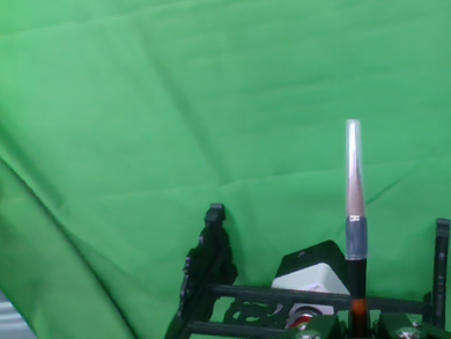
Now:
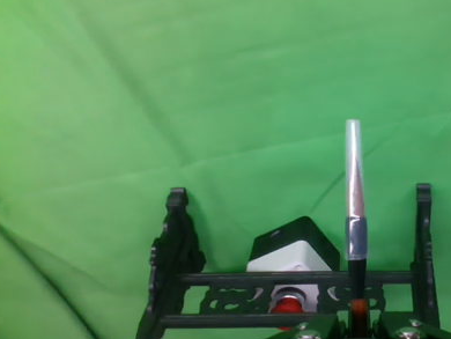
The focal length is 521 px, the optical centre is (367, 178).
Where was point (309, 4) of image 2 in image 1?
[342, 48]
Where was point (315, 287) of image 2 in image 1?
[331, 308]
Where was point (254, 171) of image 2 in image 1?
[286, 195]
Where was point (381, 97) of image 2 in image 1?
[405, 135]
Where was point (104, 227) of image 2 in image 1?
[150, 234]
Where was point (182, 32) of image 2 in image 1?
[229, 67]
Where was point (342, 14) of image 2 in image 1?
[372, 58]
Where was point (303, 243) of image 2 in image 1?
[324, 265]
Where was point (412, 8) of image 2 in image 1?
[437, 56]
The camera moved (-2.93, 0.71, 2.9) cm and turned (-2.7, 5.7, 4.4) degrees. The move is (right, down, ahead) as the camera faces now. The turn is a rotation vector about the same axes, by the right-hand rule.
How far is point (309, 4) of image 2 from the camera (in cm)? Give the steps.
In image 1: (342, 48)
Lens distortion: small
Without the rotation = (342, 48) rotated by (2.7, -5.7, -4.4) degrees = (278, 24)
Disparity in x = 278 - 309 = -31 px
Pixels from centre = 278 - 367 = -89 px
Depth = (focal length · move right - pixels from centre · move ahead) / disparity = (521 · (-2.93) - (-89) · 2.9) / (-31) = (-1526.53 - (-258.1)) / (-31) = -1268.43 / (-31) = 40.9 cm
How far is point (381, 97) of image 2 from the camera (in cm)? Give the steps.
In image 1: (405, 135)
Lens distortion: small
Without the rotation = (405, 135) rotated by (2.7, -5.7, -4.4) degrees = (349, 109)
Disparity in x = 349 - 381 = -32 px
Pixels from centre = 349 - 367 = -18 px
Depth = (focal length · move right - pixels from centre · move ahead) / disparity = (521 · (-2.93) - (-18) · 2.9) / (-32) = (-1526.53 - (-52.2)) / (-32) = -1474.33 / (-32) = 46.1 cm
